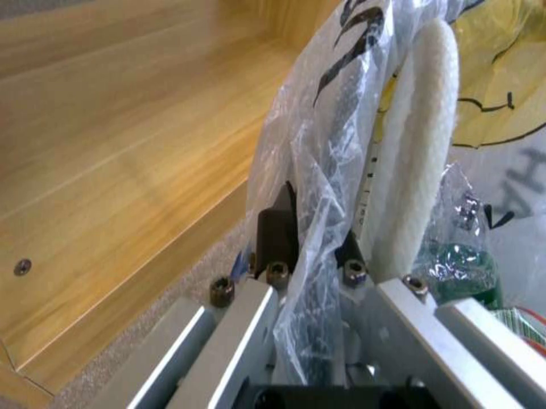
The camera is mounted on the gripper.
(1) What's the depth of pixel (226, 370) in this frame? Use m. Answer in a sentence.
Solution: Pixel (226, 370) sits 0.069 metres from the camera.
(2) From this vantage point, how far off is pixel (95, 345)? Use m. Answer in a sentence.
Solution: Pixel (95, 345) appears at a camera distance of 0.306 metres.
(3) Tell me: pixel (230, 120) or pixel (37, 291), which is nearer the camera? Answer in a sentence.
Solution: Out of pixel (230, 120) and pixel (37, 291), closest to the camera is pixel (37, 291).
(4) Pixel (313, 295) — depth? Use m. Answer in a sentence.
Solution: The z-distance from the camera to pixel (313, 295) is 0.103 metres.
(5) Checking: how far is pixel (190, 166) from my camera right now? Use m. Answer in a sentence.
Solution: Pixel (190, 166) has a depth from the camera of 0.382 metres.
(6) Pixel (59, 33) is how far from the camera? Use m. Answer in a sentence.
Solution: By my estimate, pixel (59, 33) is 0.437 metres from the camera.
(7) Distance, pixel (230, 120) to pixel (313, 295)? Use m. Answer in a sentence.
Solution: Measured in 3D, the distance from pixel (230, 120) to pixel (313, 295) is 0.375 metres.
